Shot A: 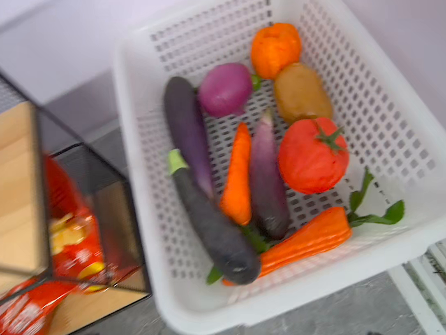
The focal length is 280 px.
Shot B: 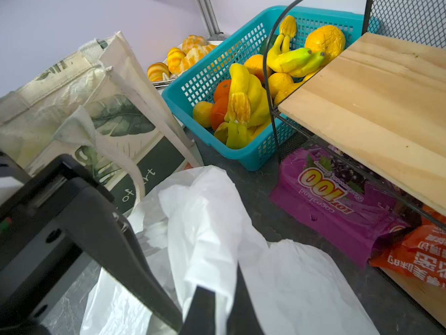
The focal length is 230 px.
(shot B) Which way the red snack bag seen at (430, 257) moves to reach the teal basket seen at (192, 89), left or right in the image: left.
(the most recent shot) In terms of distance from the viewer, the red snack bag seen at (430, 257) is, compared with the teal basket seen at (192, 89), closer.
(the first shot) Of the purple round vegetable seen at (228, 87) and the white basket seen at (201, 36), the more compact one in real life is the purple round vegetable.
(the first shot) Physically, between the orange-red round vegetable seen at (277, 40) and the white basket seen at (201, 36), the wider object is the white basket.
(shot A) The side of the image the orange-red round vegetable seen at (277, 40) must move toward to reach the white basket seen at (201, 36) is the left.
